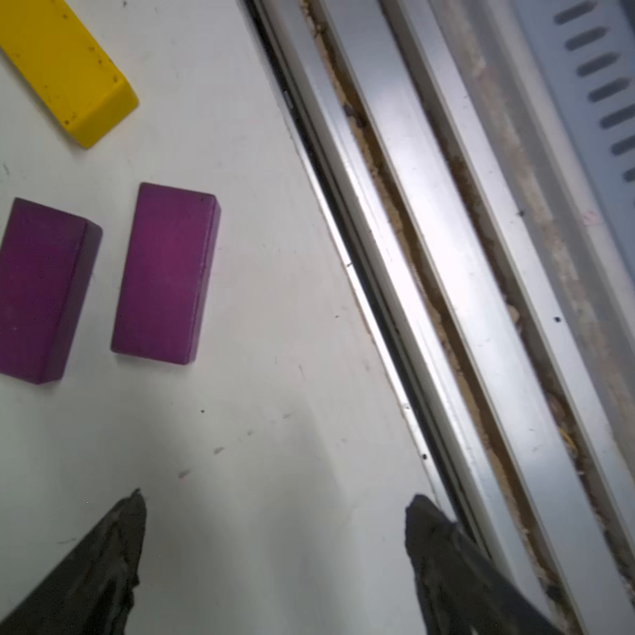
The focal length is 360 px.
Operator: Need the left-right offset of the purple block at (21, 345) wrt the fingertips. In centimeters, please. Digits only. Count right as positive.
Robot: -9.3
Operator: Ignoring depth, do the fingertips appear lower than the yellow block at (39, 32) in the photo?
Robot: yes
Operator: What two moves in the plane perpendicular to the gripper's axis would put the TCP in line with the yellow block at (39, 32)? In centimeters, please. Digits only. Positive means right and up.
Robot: -8.8, 11.6
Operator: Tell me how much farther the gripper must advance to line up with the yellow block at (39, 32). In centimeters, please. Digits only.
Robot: 10.1
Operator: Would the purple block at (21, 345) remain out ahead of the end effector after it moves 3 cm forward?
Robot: yes
